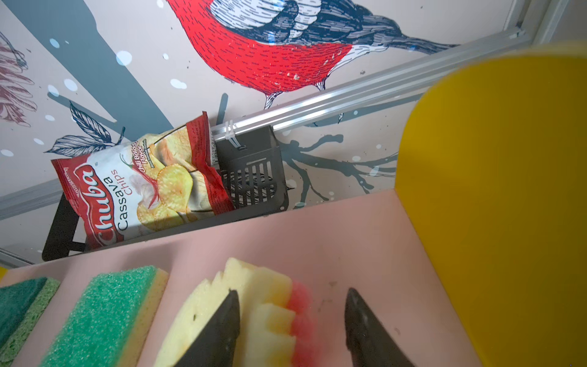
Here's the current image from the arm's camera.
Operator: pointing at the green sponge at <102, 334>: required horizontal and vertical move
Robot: Left by 14.3 centimeters, down by 8.1 centimeters.
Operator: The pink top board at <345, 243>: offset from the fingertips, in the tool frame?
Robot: Right by 4.6 centimeters, down by 3.5 centimeters, forward by 7.1 centimeters.
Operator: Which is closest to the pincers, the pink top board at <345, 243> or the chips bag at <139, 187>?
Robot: The pink top board.
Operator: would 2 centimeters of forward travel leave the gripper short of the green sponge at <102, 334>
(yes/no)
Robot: Yes.
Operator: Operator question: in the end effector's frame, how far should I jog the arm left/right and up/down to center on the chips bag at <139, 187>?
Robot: Left by 23.5 centimeters, down by 6.6 centimeters.
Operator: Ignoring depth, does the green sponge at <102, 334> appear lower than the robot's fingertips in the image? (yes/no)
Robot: Yes.
